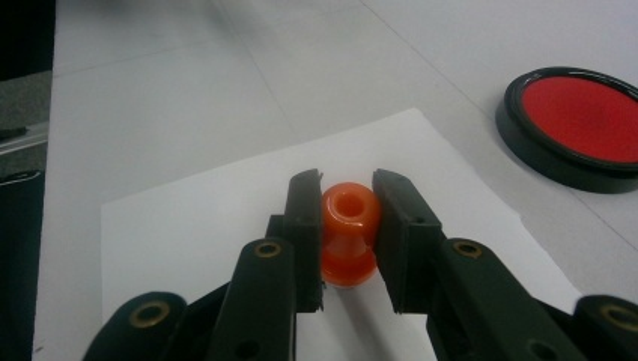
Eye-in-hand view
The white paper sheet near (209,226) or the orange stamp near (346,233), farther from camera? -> the white paper sheet
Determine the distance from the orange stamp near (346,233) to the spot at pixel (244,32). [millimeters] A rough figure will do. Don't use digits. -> one hundred seventy-three millimetres
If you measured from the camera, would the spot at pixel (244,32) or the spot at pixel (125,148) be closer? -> the spot at pixel (125,148)
